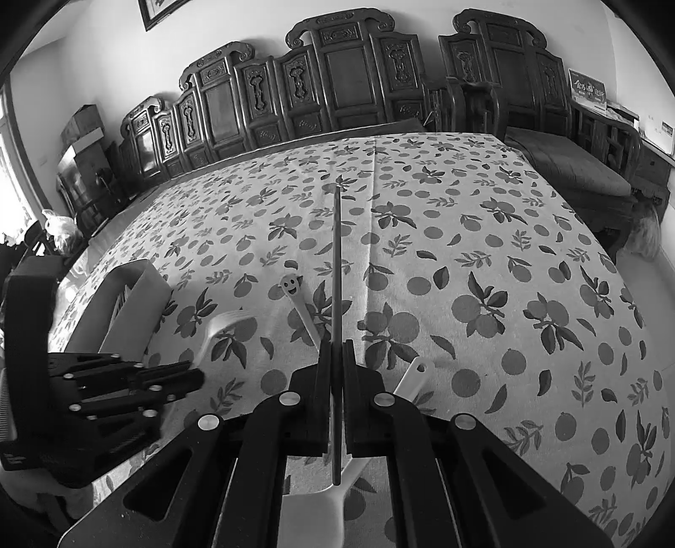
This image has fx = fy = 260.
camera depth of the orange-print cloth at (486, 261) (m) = 0.22
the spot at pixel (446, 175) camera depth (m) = 0.35
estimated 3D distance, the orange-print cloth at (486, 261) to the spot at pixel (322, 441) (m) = 0.22
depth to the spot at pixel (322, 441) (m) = 0.07
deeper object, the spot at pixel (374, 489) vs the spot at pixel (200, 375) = spot at pixel (200, 375)
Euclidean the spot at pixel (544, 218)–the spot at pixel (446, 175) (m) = 0.16
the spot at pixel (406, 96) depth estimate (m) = 0.92
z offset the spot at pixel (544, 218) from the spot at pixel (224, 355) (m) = 0.03
